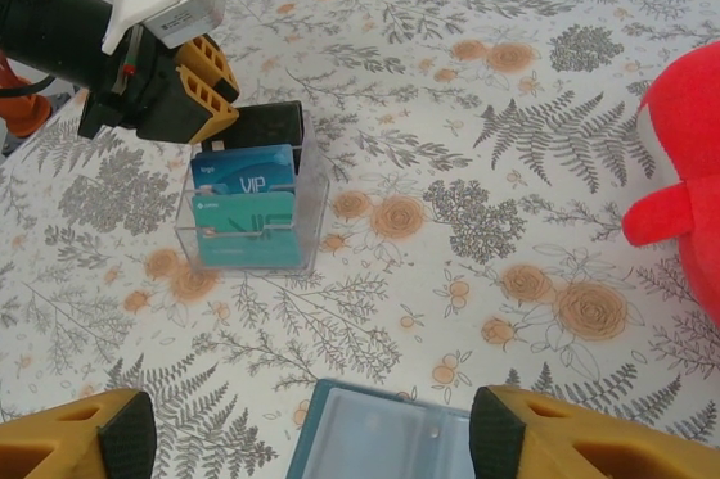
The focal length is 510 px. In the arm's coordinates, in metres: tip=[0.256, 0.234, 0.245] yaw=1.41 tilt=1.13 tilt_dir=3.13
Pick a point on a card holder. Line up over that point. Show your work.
Card holder: at (379, 461)
Where the gripper would land: below the image
Error right in the image ≈ -0.030 m
Error up in the image ≈ 0.041 m
Image right, in the arm's axes = (cos(yaw), sin(yaw)) = (cos(1.41), sin(1.41)) = (0.160, 0.987)
Image up, in the arm's axes = (-sin(yaw), cos(yaw)) = (-0.987, 0.160)
Move = error right · image right + error up · image up = -0.030 · (0.160, 0.987) + 0.041 · (-0.987, 0.160) = (-0.045, -0.023) m
Goal = tip + move = (0.256, 0.234) + (-0.045, -0.023) = (0.211, 0.211) m
Length of the move = √((-0.045)² + (-0.023)²) = 0.051 m
Lined up already (within 0.02 m)? 0.051 ≥ 0.02, so no
